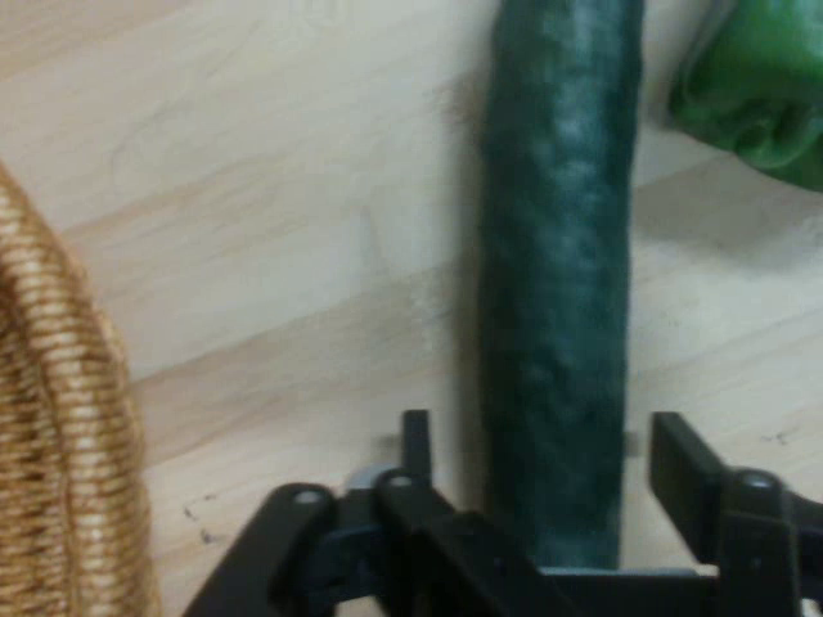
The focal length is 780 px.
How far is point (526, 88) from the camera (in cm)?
18.2
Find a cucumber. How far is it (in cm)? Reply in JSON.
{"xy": [560, 257], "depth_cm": 17.8}
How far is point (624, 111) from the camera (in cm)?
18.2
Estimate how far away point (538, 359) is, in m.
0.181
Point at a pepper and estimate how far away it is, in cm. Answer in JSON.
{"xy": [759, 84], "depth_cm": 17.3}
